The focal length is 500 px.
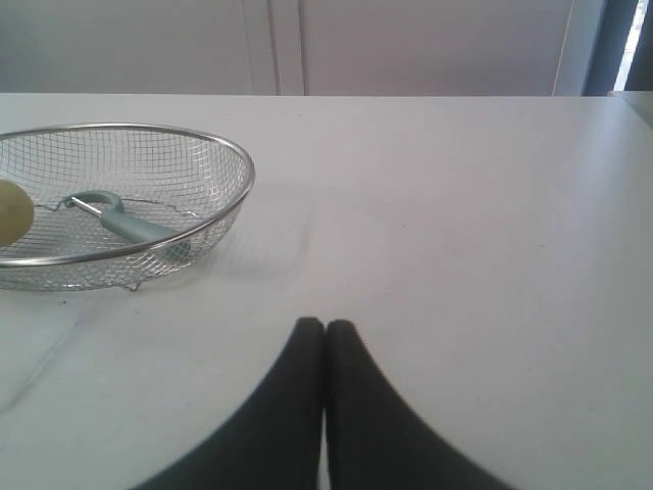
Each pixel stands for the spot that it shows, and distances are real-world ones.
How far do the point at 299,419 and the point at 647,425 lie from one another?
27.0cm

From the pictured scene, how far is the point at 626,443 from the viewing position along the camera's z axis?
260mm

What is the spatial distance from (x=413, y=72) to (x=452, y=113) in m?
0.448

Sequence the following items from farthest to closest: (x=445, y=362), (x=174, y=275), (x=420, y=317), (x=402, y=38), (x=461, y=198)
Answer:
1. (x=402, y=38)
2. (x=461, y=198)
3. (x=174, y=275)
4. (x=420, y=317)
5. (x=445, y=362)

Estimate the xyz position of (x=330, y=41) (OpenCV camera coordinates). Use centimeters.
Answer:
(1.0, -36.9, 102.1)

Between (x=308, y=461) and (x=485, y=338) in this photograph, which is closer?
(x=308, y=461)

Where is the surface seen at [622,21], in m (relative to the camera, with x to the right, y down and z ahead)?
(0.542, -0.368, 0.924)

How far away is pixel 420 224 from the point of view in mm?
432

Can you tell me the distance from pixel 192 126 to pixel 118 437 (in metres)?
0.434

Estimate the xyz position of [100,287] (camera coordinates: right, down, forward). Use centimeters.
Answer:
(-16.5, 4.7, 37.2)

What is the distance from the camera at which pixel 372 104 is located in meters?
0.662

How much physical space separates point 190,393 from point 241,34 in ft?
2.910

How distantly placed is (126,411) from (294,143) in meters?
0.357

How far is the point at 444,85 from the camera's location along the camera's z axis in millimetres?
1040

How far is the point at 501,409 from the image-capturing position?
28.0 centimetres

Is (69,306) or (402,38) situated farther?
(402,38)

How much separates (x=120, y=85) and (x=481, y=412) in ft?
3.589

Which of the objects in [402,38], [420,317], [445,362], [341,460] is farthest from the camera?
[402,38]

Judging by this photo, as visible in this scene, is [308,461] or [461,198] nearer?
[308,461]

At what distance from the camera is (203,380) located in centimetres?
30.9

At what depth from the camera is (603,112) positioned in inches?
23.69

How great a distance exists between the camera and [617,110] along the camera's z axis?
0.602 metres

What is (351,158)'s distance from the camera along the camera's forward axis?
0.540m
